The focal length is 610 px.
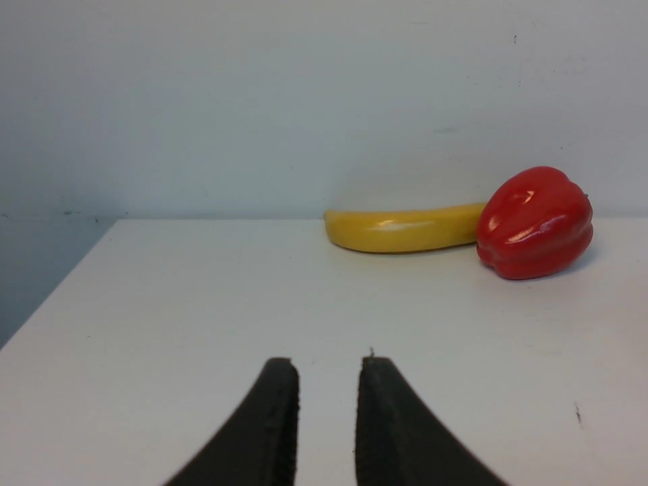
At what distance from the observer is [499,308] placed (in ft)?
1.491

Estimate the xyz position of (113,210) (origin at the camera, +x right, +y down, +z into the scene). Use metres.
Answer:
(-0.221, -0.034, 0.638)

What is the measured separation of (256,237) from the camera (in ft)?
1.903

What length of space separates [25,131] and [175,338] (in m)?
0.304

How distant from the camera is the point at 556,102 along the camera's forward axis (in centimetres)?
52.9

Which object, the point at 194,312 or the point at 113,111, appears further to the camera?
the point at 113,111

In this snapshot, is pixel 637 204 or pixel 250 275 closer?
pixel 250 275

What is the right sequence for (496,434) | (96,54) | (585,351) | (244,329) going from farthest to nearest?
(96,54) → (244,329) → (585,351) → (496,434)

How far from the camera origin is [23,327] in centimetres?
47.0

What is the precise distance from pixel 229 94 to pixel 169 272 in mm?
172

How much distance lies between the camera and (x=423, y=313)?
1.492 ft

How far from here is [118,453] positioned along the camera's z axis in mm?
350

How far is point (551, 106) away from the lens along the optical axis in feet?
1.744

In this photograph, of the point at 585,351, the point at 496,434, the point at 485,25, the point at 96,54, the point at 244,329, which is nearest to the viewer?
the point at 496,434

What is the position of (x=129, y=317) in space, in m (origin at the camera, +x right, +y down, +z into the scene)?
(-0.151, 0.058, 0.472)

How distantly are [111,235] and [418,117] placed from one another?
0.318m

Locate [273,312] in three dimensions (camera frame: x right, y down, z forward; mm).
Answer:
(-39, 54, 467)

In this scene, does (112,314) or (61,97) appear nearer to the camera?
(112,314)

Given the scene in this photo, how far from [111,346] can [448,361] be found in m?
0.240

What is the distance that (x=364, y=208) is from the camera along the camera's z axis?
60.3 cm

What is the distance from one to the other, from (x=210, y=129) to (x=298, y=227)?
0.412 feet

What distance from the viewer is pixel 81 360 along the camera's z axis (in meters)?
0.429

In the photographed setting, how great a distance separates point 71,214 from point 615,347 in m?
0.529
